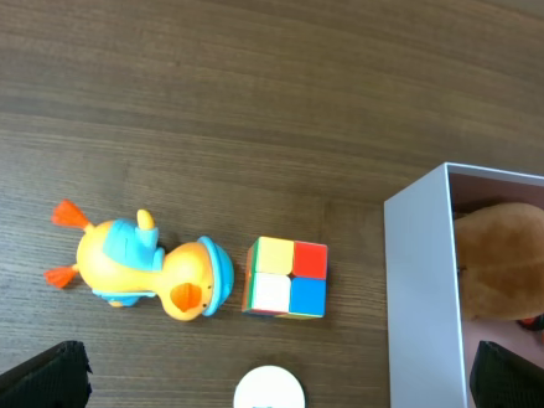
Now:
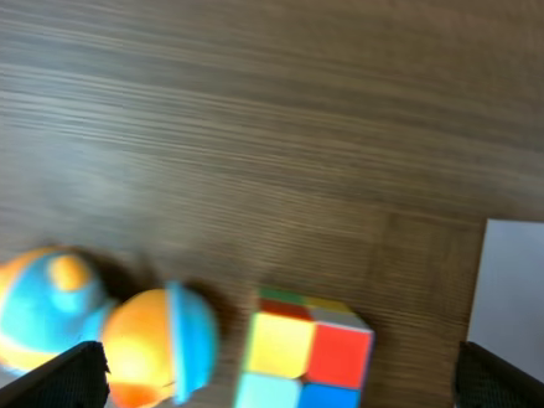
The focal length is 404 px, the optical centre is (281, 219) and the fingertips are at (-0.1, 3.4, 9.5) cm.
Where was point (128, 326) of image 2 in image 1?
[182, 252]
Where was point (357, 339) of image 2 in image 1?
[319, 249]
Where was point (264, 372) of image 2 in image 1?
[267, 272]
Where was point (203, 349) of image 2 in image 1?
[227, 270]
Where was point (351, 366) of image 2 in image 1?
[318, 265]
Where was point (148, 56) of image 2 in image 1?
[173, 117]
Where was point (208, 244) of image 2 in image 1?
[216, 225]
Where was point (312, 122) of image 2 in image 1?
[273, 151]
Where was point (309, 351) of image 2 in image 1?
[292, 258]
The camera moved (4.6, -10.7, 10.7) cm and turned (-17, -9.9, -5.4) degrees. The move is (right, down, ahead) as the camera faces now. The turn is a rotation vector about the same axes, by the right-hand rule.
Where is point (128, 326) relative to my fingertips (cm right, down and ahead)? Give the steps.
Match in image 1: (182, 252)
Lens distortion: small
Corrected for the turn = (182, 252) rotated by (17, 9.9, 5.4) degrees = (256, 125)
Shift in y = 125 - 326 = -201 px
Pixels from centre = 125 - 219 = -94 px
Depth = (focal length × move down - pixels from centre × move ahead) / shift = (404 × (-10.7) - (-94) × 10.7) / (-201) = (-4322.8 - (-1005.8)) / (-201) = -3317 / (-201) = 16.5 cm
Right of the camera = (x - centre x) × depth / focal length = (128 - 281) × 16.5 / 404 = -6.2 cm
Down from the camera = (y - centre y) × depth / focal length = (326 - 219) × 16.5 / 404 = 4.4 cm
From the fingertips = (right, down, depth) - fingertips = (-6.2, 4.4, 16.5) - (-0.1, 3.4, 9.5) = (-6.1, 1.0, 7.0) cm
Between the fingers? no
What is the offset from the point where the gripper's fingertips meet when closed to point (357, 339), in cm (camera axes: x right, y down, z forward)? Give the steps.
Match in image 1: (319, 249)
Lens distortion: small
Corrected for the turn = (319, 249) rotated by (17, 9.9, 5.4) degrees = (396, 134)
Shift in y = 134 - 339 = -205 px
Pixels from centre = 134 - 219 = -85 px
Depth = (focal length × move down - pixels from centre × move ahead) / shift = (404 × (-10.7) - (-85) × 10.7) / (-205) = (-4322.8 - (-909.5)) / (-205) = -3413.3 / (-205) = 16.7 cm
Right of the camera = (x - centre x) × depth / focal length = (357 - 281) × 16.7 / 404 = 3.1 cm
Down from the camera = (y - centre y) × depth / focal length = (339 - 219) × 16.7 / 404 = 5.0 cm
From the fingertips = (right, down, depth) - fingertips = (3.1, 5.0, 16.7) - (-0.1, 3.4, 9.5) = (3.2, 1.6, 7.2) cm
Between the fingers? no
